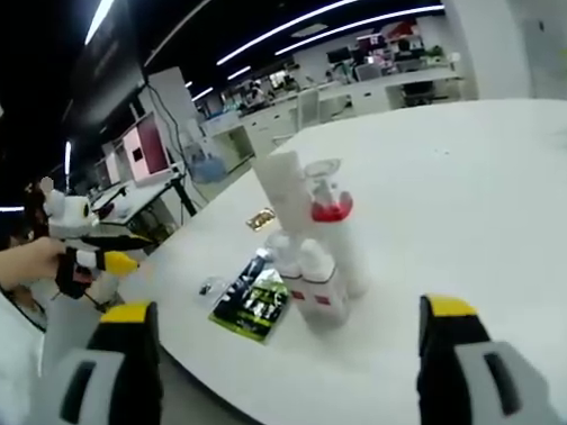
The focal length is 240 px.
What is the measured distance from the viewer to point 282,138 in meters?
2.073

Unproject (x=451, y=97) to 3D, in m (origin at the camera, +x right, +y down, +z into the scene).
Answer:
(2.353, -1.567, 2.375)

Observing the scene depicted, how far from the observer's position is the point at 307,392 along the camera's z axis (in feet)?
0.606

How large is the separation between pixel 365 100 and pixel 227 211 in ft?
6.728

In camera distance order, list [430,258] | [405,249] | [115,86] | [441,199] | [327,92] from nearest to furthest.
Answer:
[430,258], [405,249], [441,199], [115,86], [327,92]

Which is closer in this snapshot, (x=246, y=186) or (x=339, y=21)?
(x=246, y=186)

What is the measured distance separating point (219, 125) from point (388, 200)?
363.7 centimetres

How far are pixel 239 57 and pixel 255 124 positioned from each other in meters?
3.170

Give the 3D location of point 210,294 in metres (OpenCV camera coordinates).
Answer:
(-0.124, 0.141, 0.375)

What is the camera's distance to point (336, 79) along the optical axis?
14.263ft

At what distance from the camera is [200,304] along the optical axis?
0.359m

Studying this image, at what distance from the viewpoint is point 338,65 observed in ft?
13.917

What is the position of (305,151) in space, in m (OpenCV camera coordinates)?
(0.082, -0.229, 0.859)

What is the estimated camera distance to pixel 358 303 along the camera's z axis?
0.260 meters

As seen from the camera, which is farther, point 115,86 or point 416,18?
point 416,18

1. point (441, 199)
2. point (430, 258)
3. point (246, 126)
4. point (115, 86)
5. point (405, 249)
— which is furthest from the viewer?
point (246, 126)

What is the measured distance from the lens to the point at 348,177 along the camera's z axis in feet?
1.799

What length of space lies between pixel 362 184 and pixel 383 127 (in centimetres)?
43.6

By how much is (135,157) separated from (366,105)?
210.8 cm

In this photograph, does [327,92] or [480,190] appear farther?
[327,92]

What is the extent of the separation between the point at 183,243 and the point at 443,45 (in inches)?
232.73

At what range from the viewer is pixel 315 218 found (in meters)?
0.227

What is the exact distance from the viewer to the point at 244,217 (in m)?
0.576
